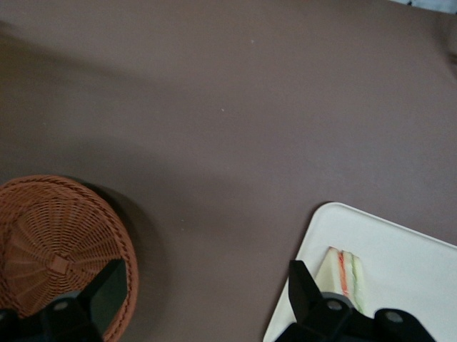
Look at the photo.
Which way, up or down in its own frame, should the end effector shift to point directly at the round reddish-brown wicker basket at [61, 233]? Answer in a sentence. Move the gripper down.
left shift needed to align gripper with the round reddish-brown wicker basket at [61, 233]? Yep.
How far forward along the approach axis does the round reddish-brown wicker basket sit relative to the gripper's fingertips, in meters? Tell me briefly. Roughly 0.266 m ahead of the tips.
